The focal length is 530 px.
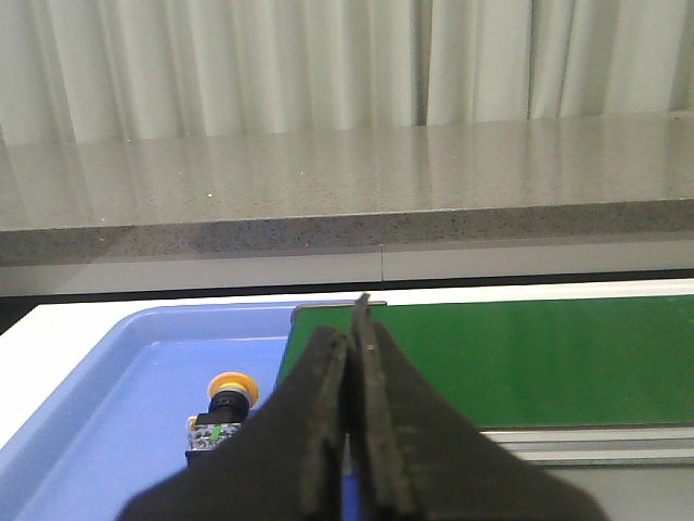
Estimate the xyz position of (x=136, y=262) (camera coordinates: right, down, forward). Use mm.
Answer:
(-250, 30, 631)

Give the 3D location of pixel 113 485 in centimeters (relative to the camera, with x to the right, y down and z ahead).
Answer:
(-15.9, 16.9, 36.3)

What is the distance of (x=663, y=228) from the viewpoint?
1.944ft

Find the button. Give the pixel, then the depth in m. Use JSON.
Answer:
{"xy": [220, 410], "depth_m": 0.383}

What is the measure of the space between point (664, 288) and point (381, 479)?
0.636 m

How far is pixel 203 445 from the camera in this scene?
0.350 m

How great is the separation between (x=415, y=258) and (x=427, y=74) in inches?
25.05

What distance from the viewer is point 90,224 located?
62.1cm

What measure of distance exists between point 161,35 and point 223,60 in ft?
0.464

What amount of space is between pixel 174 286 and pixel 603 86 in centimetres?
97.1

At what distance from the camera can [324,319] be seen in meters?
0.427

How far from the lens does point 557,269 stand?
2.045 ft

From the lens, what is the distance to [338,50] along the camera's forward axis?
3.621 ft

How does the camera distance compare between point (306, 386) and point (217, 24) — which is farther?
point (217, 24)

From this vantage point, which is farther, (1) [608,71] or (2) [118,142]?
(2) [118,142]

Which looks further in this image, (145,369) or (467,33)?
(467,33)

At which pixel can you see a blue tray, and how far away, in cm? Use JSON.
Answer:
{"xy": [98, 413], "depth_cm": 44.1}

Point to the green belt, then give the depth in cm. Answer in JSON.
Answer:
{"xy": [521, 359], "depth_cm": 36.2}

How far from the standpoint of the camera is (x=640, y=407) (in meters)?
0.307

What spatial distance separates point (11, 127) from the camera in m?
1.190
